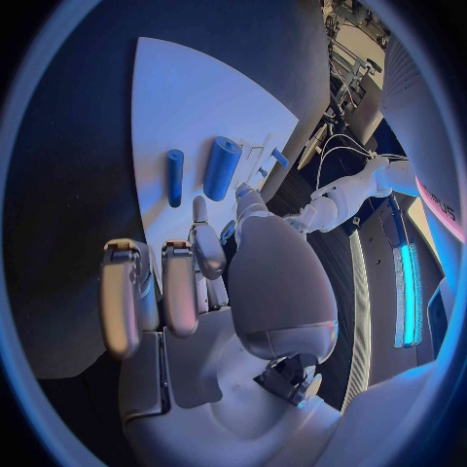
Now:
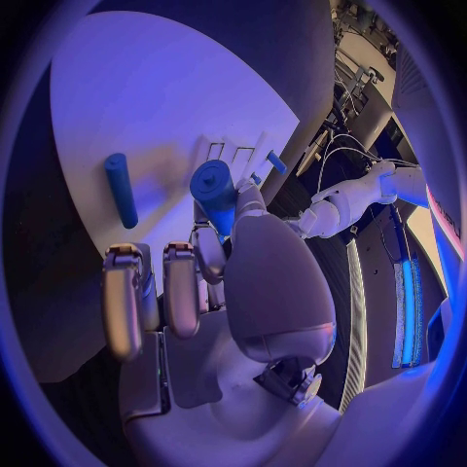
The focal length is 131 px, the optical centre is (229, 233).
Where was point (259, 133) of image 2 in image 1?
[265, 135]
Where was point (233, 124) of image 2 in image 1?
[247, 129]
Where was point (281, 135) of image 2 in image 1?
[283, 134]
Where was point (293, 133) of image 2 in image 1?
[293, 131]
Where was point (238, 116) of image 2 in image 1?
[251, 122]
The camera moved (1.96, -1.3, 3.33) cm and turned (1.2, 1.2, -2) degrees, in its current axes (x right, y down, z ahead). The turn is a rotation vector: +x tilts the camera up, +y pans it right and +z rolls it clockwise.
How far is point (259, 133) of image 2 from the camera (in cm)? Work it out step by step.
Same point in image 1: (265, 135)
Lens distortion: too large to triangulate
Depth: about 16.4 cm
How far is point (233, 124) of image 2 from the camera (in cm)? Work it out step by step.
Same point in image 1: (247, 129)
Lens distortion: too large to triangulate
Depth: about 11.9 cm
